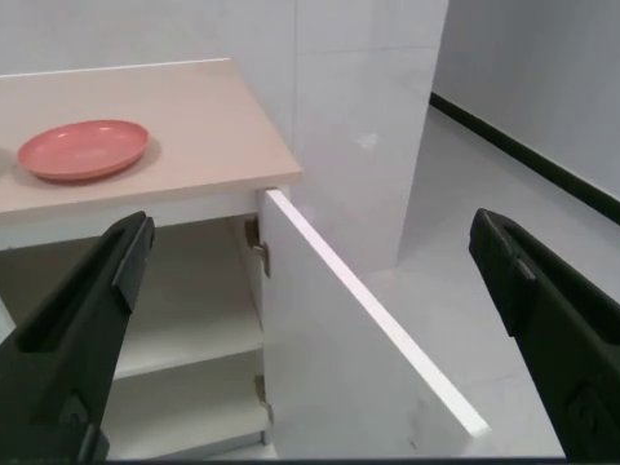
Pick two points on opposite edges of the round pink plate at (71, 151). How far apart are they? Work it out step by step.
Real span ~ 16.5 cm
Edge pixels: (18, 159), (147, 142)
Span in the image = sqrt((147 - 18)**2 + (159 - 142)**2) = 130 px
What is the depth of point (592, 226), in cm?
163.1
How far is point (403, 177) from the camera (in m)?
1.395
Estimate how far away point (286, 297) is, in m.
0.585
